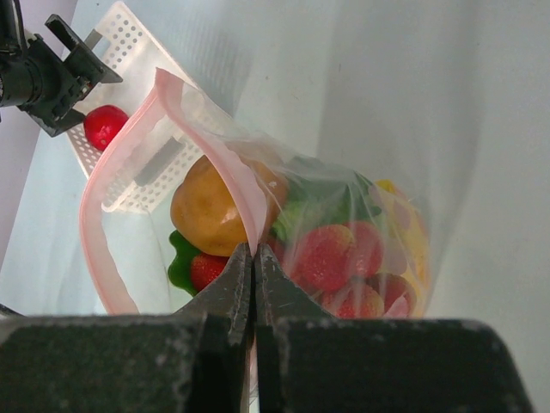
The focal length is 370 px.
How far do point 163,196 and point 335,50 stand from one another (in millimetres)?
318

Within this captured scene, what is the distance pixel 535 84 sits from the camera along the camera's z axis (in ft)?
1.25

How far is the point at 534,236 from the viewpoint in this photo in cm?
35.6

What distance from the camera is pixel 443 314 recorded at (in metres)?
0.38

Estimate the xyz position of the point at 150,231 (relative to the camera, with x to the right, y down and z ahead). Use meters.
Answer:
(-0.191, 0.039, 0.559)

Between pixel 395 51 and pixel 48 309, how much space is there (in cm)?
68.1

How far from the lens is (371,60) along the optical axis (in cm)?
46.0

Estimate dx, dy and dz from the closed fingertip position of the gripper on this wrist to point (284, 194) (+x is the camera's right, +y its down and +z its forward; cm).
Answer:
(1.3, -2.4, 4.4)

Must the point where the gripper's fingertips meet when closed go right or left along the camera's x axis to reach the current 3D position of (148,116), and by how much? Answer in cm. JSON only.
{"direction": "left", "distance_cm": 5.9}

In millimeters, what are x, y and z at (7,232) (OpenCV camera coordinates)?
(-577, 56, 760)

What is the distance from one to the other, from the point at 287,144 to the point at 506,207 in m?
0.25

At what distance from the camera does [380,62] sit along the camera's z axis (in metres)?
0.46

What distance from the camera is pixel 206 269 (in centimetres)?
26.1

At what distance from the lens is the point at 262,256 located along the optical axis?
4.87 inches

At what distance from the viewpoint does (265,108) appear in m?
0.51

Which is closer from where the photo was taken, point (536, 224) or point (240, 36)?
point (536, 224)

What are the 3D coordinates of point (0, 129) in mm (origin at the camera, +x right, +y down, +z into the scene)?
(-562, -158, 721)

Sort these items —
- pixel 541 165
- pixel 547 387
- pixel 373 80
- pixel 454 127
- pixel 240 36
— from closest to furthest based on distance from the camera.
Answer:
pixel 547 387
pixel 541 165
pixel 454 127
pixel 373 80
pixel 240 36

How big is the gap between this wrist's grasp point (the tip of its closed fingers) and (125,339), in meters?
0.12

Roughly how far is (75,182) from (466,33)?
0.65 m

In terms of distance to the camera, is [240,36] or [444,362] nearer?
[444,362]

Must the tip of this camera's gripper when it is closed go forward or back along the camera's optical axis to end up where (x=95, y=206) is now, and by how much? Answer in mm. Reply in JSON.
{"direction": "forward", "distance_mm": 60}

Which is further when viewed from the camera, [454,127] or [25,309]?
[25,309]

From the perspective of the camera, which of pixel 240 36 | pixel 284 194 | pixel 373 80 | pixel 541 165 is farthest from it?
pixel 240 36

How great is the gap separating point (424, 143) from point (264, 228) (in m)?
0.32

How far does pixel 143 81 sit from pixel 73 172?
218mm

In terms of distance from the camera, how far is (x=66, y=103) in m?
0.48
